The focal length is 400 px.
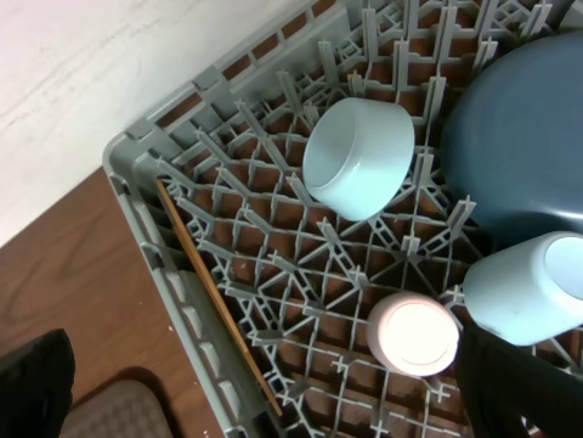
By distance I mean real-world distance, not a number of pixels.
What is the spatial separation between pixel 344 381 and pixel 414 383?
0.214 feet

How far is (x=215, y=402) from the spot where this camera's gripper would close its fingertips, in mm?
269

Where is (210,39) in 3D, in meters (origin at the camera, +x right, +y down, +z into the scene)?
(-0.103, -0.228, 0.492)

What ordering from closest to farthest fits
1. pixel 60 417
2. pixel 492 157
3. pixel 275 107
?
pixel 60 417
pixel 492 157
pixel 275 107

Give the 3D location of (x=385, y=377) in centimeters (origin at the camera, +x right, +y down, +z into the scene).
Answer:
(9.0, 15.3, 38.9)

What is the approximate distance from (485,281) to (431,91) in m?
0.179

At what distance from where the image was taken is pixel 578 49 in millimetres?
336

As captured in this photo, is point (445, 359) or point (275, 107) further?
point (275, 107)

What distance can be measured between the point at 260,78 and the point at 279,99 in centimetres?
4.4

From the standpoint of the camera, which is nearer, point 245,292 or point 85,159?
point 245,292

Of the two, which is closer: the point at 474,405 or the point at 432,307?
the point at 474,405

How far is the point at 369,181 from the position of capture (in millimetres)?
340

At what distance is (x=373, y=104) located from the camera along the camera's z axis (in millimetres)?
363

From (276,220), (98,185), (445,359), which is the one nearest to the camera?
(445,359)

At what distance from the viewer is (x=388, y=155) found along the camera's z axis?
1.101ft

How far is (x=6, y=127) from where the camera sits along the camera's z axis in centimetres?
41.8

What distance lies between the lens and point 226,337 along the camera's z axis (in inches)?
16.08

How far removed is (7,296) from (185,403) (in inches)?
12.56

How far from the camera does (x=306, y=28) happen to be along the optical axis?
44.5cm

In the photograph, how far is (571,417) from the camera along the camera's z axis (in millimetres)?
66

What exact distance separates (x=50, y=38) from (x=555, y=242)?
474 mm

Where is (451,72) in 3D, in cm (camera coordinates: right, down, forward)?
(17.5, -16.2, 44.9)

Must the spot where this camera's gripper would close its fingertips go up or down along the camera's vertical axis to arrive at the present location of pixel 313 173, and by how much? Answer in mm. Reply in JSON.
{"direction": "up", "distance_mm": 78}

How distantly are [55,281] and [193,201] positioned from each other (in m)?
0.237

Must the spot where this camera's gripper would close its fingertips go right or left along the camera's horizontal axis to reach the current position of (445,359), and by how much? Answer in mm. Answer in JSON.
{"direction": "right", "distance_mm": 118}

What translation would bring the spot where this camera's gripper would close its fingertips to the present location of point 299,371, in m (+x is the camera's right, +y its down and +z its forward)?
(0.017, 0.122, 0.313)

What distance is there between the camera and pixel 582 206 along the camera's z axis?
0.996 ft
